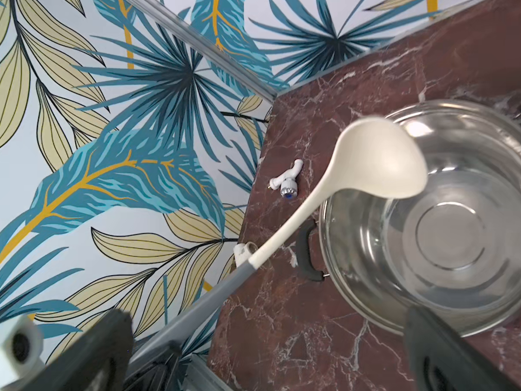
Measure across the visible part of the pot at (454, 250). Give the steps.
Actual size ≈ 23.9 cm
Edge pixels: (376, 324), (520, 125)
Apparent size = √((520 - 376)² + (324 - 125)²) = 246 px
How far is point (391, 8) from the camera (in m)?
0.602
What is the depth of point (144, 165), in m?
0.716
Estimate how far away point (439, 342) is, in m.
0.077
